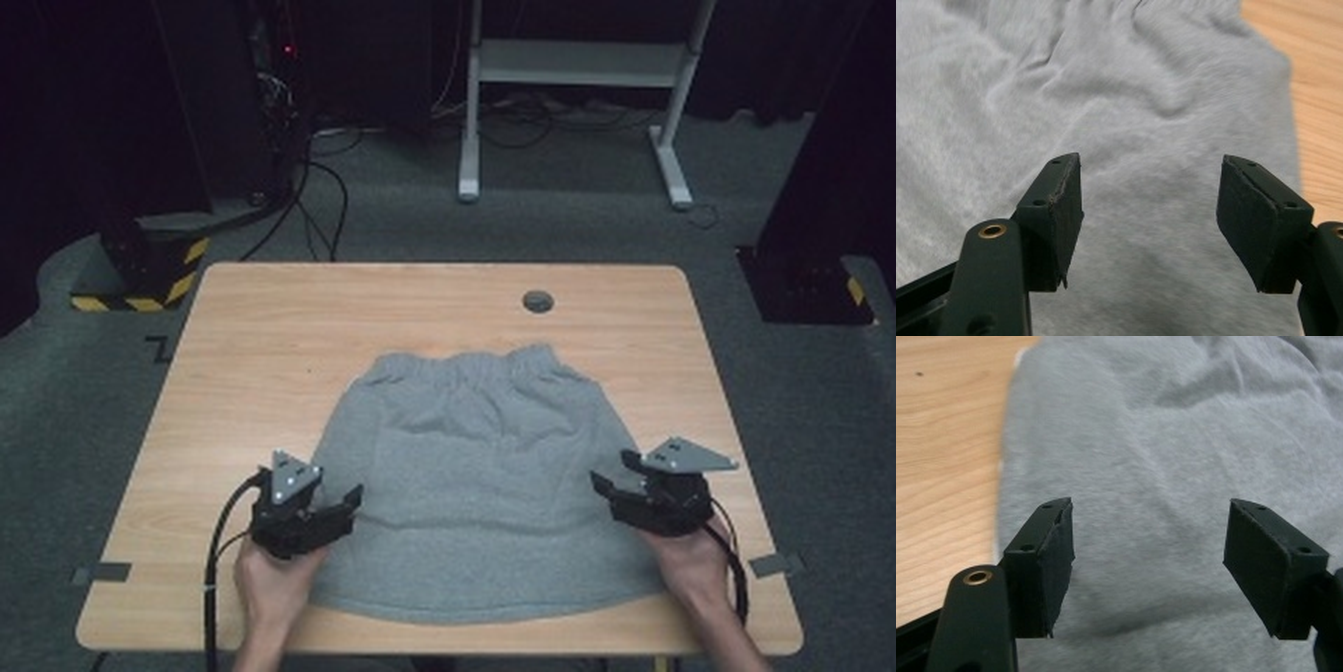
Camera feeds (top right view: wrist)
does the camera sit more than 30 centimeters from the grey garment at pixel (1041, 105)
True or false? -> false
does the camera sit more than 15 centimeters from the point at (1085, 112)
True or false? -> true
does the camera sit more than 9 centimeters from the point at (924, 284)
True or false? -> false
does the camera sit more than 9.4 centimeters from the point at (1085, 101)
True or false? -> true
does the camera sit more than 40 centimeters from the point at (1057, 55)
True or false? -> false
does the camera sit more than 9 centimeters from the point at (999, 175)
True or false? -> true
